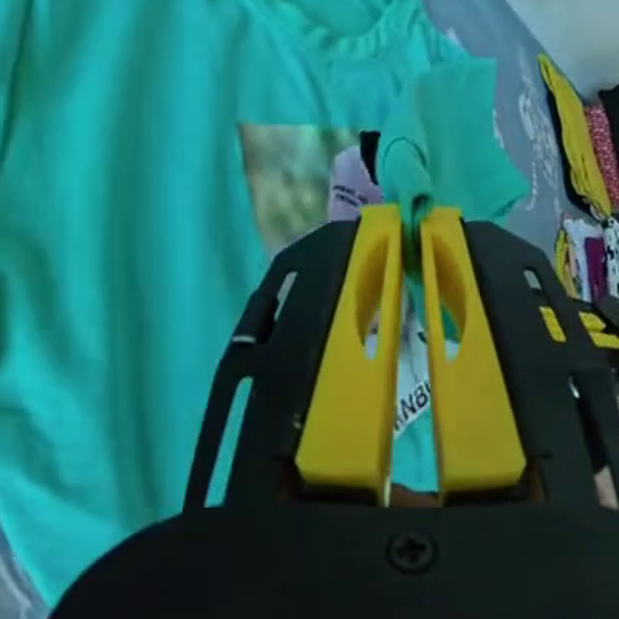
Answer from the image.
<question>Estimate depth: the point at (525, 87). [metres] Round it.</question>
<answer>0.85 m</answer>
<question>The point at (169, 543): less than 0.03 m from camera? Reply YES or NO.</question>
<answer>NO</answer>
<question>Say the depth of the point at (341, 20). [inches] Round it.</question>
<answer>16 in</answer>
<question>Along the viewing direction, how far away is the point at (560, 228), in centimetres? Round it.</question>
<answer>87 cm</answer>
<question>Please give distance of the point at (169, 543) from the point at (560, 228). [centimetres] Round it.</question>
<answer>103 cm</answer>
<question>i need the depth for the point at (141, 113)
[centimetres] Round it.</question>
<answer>25 cm</answer>
